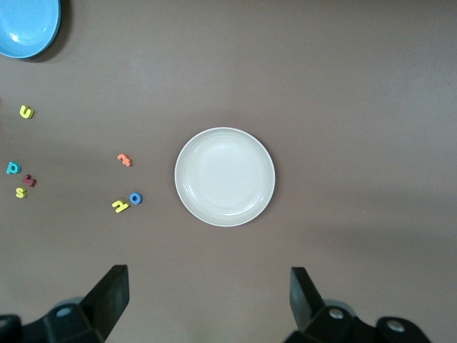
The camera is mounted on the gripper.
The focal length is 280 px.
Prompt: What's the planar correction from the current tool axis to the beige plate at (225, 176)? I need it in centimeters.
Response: About 0.4 cm to the right and 0.5 cm up.

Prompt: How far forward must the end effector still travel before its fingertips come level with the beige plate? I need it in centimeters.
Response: 40.2 cm in the pointing direction.

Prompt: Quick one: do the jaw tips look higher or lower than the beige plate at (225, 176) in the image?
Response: The jaw tips are lower in the image.

